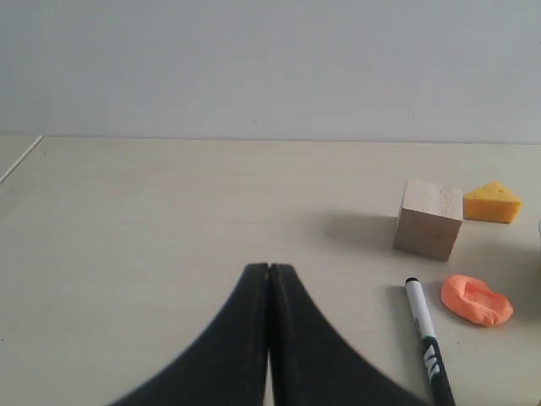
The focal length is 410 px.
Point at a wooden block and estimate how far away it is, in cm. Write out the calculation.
Position in the image: (428, 222)
Edge pixels: (421, 255), (437, 185)
Apparent span = √((437 − 421)² + (255 − 185)²) = 72 px
Actual span ≈ 8.1 cm
Distance from the camera = focal length × actual span / apparent span = 410 × 8.1 / 72 = 46.1 cm
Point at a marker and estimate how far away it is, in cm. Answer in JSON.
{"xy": [438, 381], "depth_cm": 33.8}
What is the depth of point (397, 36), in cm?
58.7
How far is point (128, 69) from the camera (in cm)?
61.5
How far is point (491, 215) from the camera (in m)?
0.520
